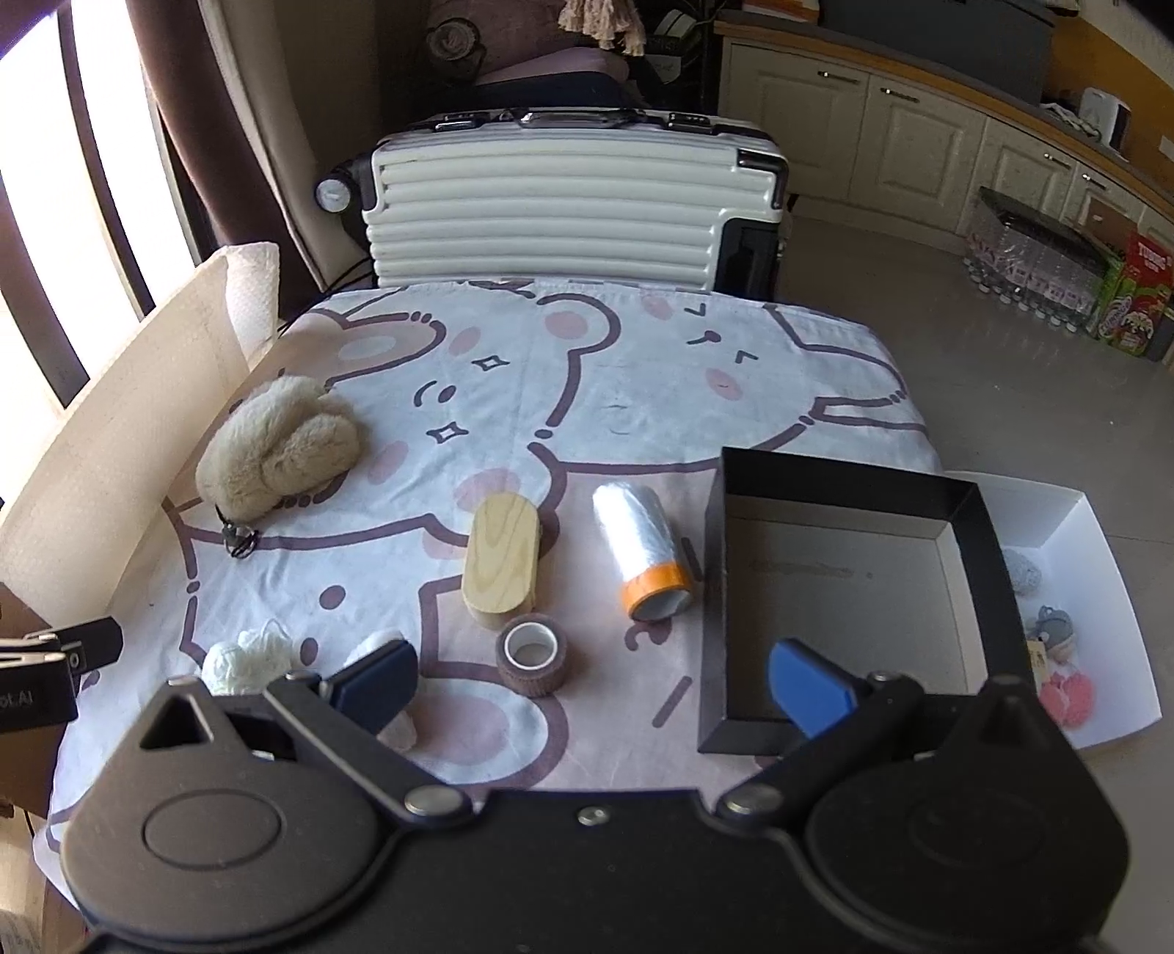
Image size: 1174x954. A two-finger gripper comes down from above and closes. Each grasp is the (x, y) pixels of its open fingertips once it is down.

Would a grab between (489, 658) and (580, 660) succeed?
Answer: Yes

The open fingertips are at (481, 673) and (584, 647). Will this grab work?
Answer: Yes

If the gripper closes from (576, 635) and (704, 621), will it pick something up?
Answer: No

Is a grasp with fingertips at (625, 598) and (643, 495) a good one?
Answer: No

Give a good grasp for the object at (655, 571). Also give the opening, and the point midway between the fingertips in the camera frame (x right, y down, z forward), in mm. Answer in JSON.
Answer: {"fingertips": [[595, 566], [680, 545]], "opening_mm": 59, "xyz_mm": [26, 31, 359]}

